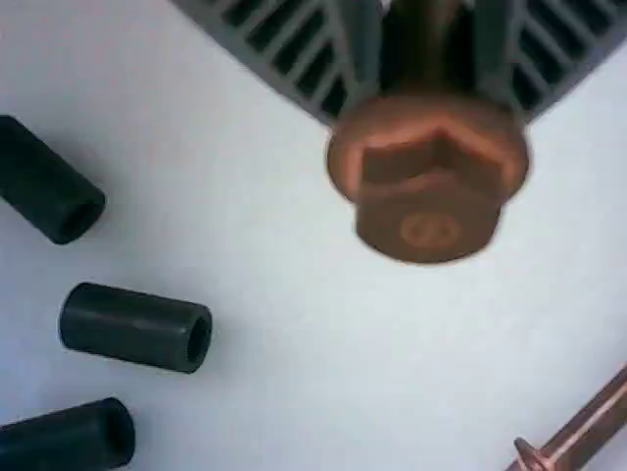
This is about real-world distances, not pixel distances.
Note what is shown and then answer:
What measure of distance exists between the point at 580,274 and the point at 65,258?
0.954 ft

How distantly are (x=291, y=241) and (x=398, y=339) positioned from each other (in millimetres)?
84

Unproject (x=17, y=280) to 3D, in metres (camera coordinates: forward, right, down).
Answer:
(0.227, -0.145, 0.026)

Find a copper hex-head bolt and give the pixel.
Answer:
(428, 181)

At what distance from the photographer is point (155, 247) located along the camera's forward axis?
235 millimetres

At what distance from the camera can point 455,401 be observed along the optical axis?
0.870ft

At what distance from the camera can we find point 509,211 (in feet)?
0.844

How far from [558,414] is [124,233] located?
27.8cm

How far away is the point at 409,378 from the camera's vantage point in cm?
26.0

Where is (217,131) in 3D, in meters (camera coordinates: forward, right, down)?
(0.233, -0.045, -0.051)

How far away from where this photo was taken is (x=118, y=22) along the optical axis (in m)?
0.220

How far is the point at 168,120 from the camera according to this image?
0.229m

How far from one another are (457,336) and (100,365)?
0.199 metres

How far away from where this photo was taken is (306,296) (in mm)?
248

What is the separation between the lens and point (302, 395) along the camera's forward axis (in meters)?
0.252
